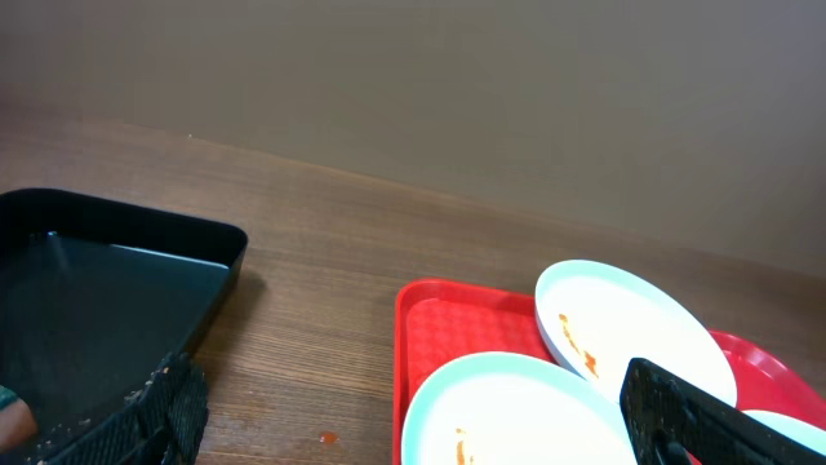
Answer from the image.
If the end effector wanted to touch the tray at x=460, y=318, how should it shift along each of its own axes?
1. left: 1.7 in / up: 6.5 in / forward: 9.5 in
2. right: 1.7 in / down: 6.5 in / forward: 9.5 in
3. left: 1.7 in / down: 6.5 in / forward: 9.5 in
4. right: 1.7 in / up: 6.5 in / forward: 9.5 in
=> 2
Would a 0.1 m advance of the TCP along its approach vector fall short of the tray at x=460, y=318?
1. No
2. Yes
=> 2
